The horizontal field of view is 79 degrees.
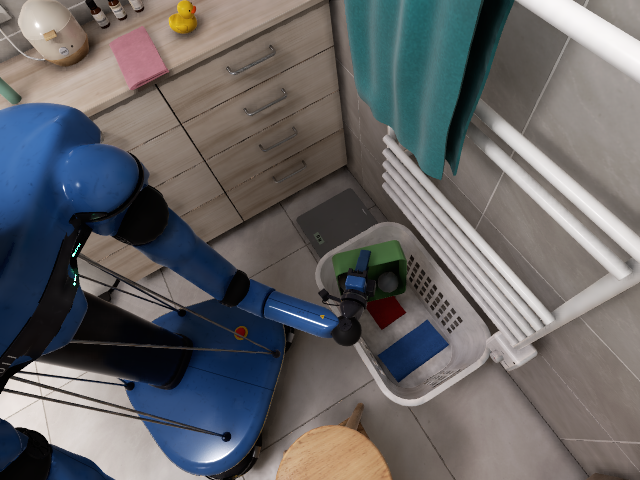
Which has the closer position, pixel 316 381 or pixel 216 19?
pixel 216 19

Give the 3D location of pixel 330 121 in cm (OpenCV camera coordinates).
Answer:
(4.1, -46.1, 150.5)

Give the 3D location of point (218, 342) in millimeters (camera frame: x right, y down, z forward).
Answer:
(-342, 346, 1305)

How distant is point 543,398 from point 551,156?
0.907m

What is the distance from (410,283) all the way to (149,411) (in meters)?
1.032

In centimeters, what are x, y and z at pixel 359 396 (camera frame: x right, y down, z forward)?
(14.5, 57.5, 142.3)

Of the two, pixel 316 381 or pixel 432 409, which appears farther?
pixel 316 381

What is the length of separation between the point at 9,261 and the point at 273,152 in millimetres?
1063

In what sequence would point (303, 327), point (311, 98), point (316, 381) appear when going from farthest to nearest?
point (316, 381), point (311, 98), point (303, 327)

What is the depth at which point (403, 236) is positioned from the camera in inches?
55.81

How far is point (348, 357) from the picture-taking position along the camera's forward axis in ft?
4.883

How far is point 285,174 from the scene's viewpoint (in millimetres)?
1617

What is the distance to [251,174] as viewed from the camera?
151.0 centimetres

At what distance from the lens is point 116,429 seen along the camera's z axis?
1487 millimetres

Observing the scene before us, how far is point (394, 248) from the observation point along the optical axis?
1.070m

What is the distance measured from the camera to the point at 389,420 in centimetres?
137.5

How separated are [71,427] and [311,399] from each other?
95.3 centimetres

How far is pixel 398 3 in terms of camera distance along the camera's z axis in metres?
0.497

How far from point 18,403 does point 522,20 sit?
209.2 cm

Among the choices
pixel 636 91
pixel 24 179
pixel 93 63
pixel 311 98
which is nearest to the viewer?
pixel 636 91

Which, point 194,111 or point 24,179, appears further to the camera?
point 194,111

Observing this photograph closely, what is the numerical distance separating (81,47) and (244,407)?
1.136m

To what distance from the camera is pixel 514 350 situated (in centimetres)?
101.5
